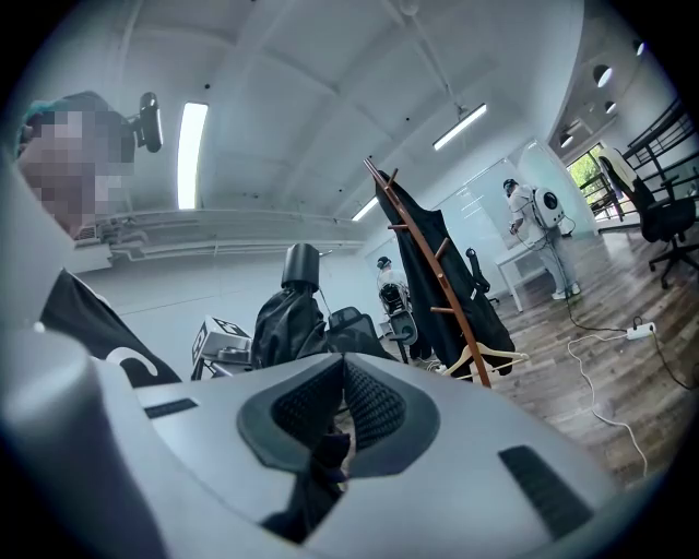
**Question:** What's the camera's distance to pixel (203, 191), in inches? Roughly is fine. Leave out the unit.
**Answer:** 82

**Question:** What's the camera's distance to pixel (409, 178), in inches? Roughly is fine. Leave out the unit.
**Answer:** 145

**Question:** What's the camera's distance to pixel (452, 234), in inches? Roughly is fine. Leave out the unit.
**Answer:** 134

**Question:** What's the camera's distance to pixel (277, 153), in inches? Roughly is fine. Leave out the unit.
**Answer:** 88

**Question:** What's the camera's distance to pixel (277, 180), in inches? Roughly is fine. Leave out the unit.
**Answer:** 109

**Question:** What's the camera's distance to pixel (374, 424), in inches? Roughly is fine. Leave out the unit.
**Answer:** 3

